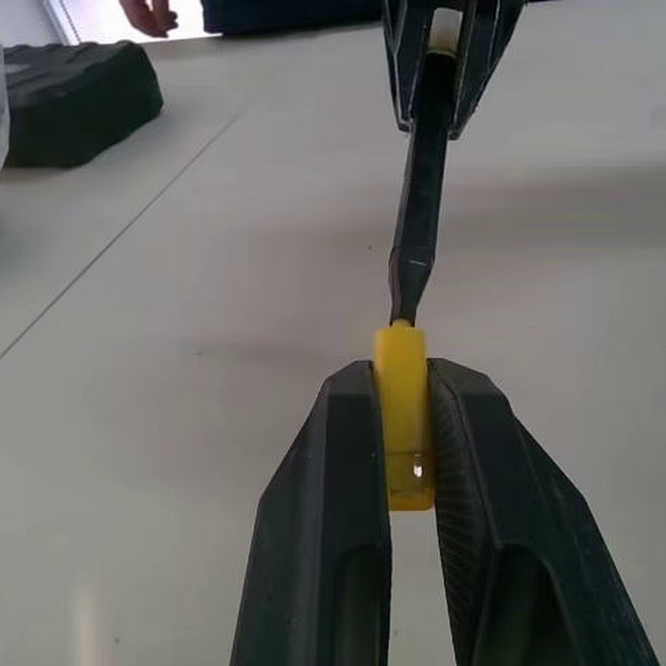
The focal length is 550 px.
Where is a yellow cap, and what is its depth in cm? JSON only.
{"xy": [398, 360], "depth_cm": 9.5}
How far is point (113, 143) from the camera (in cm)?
47.0
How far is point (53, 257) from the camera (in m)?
0.348
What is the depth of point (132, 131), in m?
0.485
